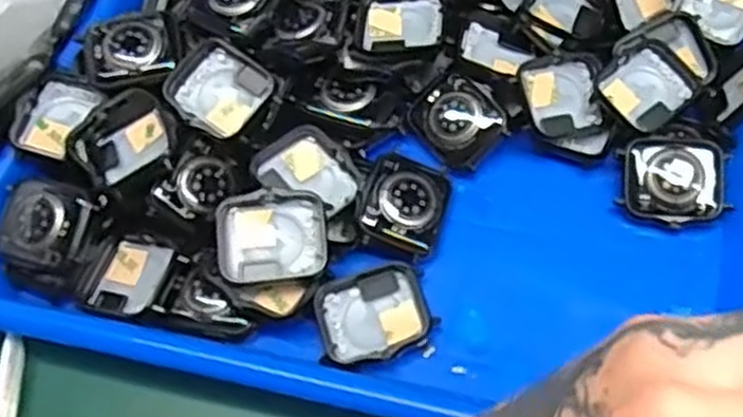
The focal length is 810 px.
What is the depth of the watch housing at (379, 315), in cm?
33.1
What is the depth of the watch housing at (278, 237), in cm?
33.2
